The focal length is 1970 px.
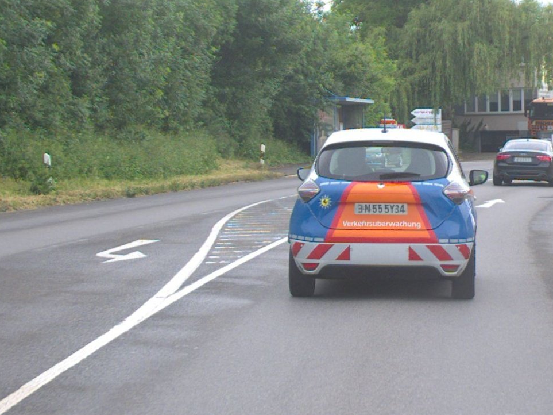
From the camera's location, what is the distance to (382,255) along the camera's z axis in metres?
16.9

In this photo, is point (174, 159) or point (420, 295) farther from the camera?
point (174, 159)

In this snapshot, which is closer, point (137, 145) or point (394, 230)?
point (394, 230)

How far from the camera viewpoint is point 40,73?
4488cm

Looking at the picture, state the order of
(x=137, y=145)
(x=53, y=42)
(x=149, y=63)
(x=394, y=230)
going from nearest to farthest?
1. (x=394, y=230)
2. (x=53, y=42)
3. (x=137, y=145)
4. (x=149, y=63)

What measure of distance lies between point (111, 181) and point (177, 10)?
48.5 feet

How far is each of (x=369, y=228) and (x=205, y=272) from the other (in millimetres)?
3779

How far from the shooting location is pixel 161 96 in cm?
5685

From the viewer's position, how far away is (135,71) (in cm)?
5594

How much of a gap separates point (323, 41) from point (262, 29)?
2346 mm

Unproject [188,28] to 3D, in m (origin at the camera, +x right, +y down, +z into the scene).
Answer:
(-2.60, -5.28, 58.54)

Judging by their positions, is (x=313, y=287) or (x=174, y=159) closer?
(x=313, y=287)

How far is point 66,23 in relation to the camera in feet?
145

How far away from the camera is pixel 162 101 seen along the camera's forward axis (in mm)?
57053

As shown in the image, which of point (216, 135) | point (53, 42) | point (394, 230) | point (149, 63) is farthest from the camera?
point (216, 135)

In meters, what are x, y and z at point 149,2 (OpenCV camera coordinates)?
(-3.53, -5.66, 54.83)

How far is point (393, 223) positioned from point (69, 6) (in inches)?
1218

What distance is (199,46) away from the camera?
215 ft

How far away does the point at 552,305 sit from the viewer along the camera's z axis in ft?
56.8

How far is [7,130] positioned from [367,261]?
1088 inches

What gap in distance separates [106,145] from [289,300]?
1294 inches

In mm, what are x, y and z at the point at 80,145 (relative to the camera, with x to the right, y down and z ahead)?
(-4883, -1553, 49437)

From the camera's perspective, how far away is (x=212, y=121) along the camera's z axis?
2667 inches
